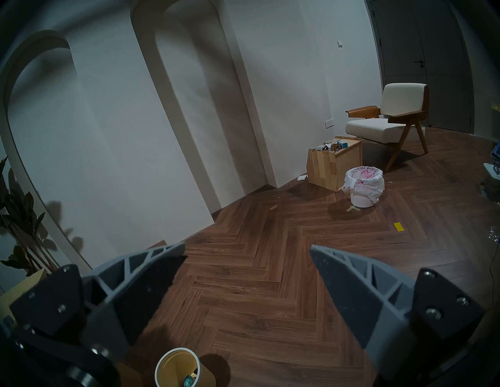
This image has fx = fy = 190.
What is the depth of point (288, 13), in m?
1.591
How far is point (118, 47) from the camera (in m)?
1.115
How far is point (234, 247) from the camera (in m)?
1.486
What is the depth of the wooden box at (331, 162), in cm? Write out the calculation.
True span ≈ 52.5 cm
Opposite edges: (306, 161), (361, 165)
Apparent span = √((361 − 306)² + (165 − 161)²) = 55 px
Depth = focal length × true span ÷ apparent span = 190 × 52.5 ÷ 55 = 181.4 cm
